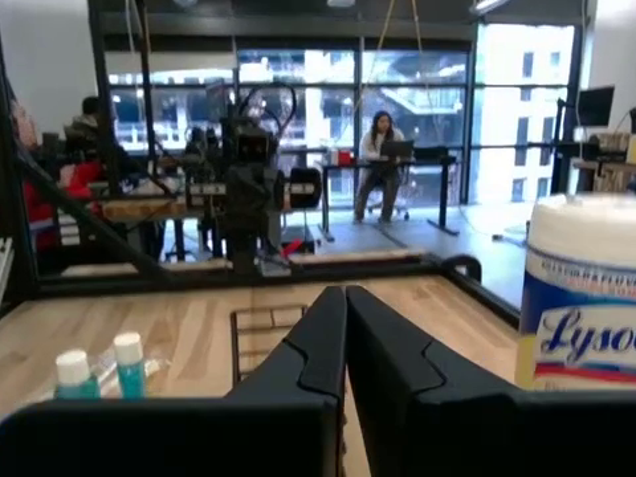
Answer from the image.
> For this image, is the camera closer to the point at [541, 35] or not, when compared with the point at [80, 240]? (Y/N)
N
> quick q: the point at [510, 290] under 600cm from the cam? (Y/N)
Y
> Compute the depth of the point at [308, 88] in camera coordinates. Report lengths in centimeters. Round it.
457cm
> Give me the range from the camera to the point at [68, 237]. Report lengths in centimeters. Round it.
175cm
